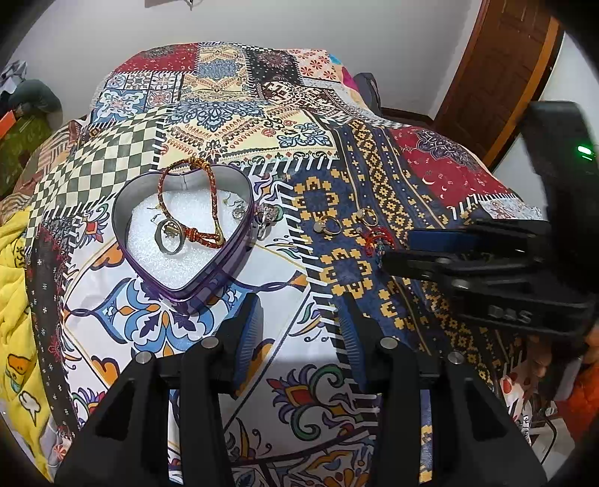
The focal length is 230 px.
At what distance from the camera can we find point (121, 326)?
104 millimetres

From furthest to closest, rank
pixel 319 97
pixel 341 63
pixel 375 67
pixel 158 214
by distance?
pixel 375 67 > pixel 341 63 > pixel 319 97 > pixel 158 214

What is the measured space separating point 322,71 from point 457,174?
55.4 centimetres

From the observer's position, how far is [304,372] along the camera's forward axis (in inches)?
4.50

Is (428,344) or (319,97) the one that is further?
(319,97)

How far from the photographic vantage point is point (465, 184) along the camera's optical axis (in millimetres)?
192

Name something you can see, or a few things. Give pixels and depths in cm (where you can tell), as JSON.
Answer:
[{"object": "braided red-gold bracelet", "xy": [202, 233]}, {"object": "purple heart-shaped tin", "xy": [221, 273], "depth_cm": 13.0}, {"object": "wooden door", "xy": [498, 75]}, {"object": "silver ring", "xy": [169, 236]}, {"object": "yellow blanket", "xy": [14, 299]}]

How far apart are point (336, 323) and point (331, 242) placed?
0.215 ft

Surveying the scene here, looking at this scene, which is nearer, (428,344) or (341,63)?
(428,344)

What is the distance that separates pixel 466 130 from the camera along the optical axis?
4.496 ft

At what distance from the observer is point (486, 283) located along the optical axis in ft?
0.274

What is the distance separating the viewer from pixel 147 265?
0.106 metres

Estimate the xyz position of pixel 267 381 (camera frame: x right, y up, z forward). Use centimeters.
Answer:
(-1.8, -7.7, 10.9)

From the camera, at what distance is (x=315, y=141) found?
0.202 m

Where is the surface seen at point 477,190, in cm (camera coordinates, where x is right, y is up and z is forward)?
(18.9, 5.4, 18.9)

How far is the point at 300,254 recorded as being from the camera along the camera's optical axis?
0.161 meters

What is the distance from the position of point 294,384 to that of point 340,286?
7.1 cm

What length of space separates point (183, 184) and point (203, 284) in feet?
0.280
